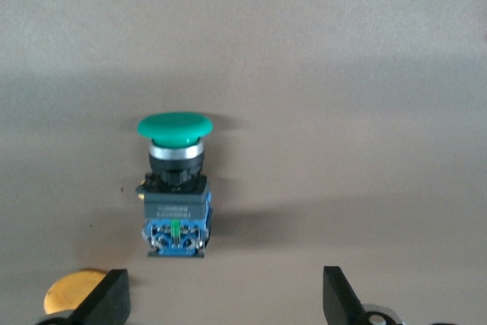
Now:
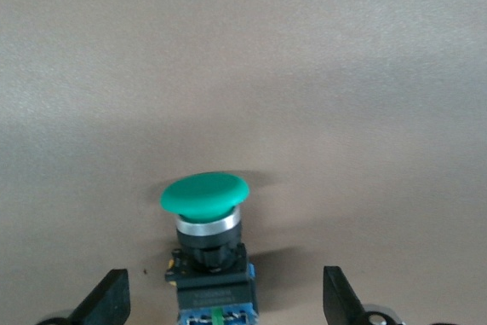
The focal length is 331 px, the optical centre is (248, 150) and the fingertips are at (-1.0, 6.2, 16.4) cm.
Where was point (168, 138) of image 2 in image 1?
[151, 79]
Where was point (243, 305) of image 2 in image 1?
[197, 222]
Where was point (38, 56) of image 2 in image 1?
out of view
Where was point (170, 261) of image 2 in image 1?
[142, 181]
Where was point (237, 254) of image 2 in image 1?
[198, 182]
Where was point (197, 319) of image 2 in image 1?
[158, 228]
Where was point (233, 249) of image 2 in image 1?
[194, 175]
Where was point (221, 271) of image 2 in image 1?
[181, 190]
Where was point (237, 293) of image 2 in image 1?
[193, 210]
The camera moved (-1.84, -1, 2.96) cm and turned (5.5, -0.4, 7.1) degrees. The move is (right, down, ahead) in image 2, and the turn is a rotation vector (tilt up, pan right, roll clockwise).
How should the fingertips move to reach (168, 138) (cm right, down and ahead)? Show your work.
Match in image 1: (151, 79)
Lens distortion: small
With the camera's turn undone = (151, 79) rotated by (-5.5, 0.4, -7.1) degrees = (149, 124)
Disparity in x = 149 − 168 = -19 px
Pixels from centre = 149 − 248 = -99 px
Depth = (focal length × move right − pixels from centre × move ahead) / disparity = (331 × (-1.84) − (-99) × 2.96) / (-19) = (-609.04 − (-293.04)) / (-19) = -316 / (-19) = 16.6 cm
Right of the camera = (x − centre x) × depth / focal length = (168 − 248) × 16.6 / 331 = -4.0 cm
Down from the camera = (y − centre y) × depth / focal length = (138 − 150) × 16.6 / 331 = -0.6 cm
From the fingertips = (right, down, depth) − fingertips = (-4.0, -0.6, 16.6) − (-1.0, 6.2, 16.4) = (-3.0, -6.8, 0.2) cm
Between the fingers? no
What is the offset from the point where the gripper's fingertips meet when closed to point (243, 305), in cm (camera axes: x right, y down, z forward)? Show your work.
Match in image 1: (197, 222)
Lens distortion: small
With the camera's turn undone = (197, 222) rotated by (-5.5, 0.4, -7.1) degrees = (210, 262)
Disparity in y = 262 − 305 = -43 px
Pixels from centre = 262 − 150 = 112 px
Depth = (focal length × move down − pixels from centre × move ahead) / disparity = (331 × (-1) − 112 × 2.96) / (-43) = (-331 − 331.52) / (-43) = -662.52 / (-43) = 15.4 cm
Right of the camera = (x − centre x) × depth / focal length = (243 − 248) × 15.4 / 331 = -0.2 cm
Down from the camera = (y − centre y) × depth / focal length = (305 − 150) × 15.4 / 331 = 7.2 cm
From the fingertips = (right, down, depth) − fingertips = (-0.2, 7.2, 15.4) − (-1.0, 6.2, 16.4) = (0.8, 1.0, -1.0) cm
Between the fingers? yes
